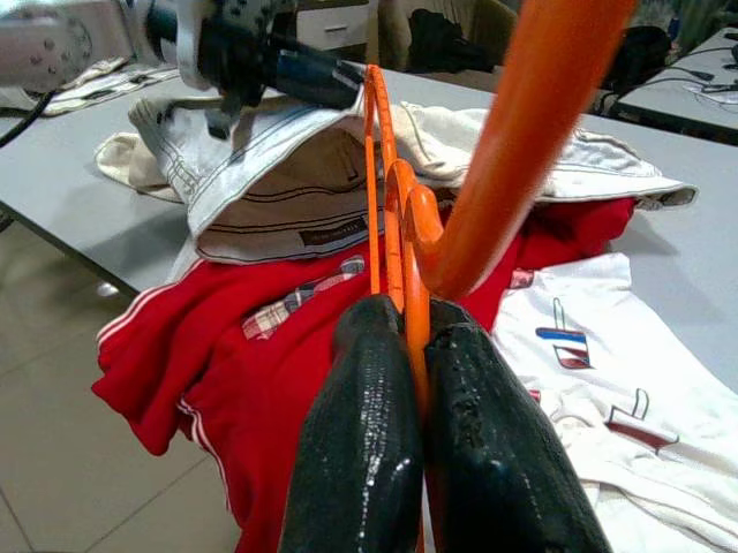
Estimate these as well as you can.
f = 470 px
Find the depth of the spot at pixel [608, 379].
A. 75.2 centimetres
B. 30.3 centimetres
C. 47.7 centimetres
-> B. 30.3 centimetres
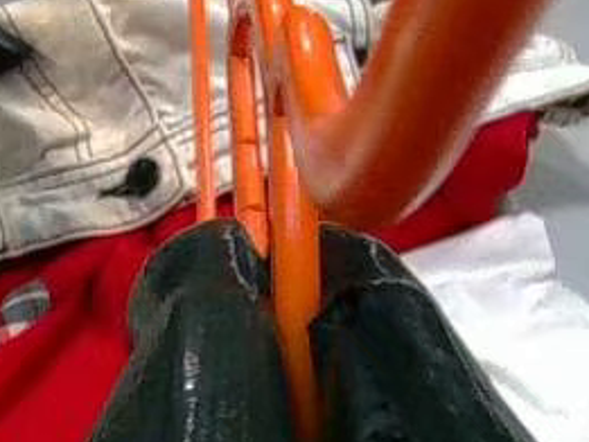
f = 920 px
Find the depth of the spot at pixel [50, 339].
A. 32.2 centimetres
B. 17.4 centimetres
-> A. 32.2 centimetres
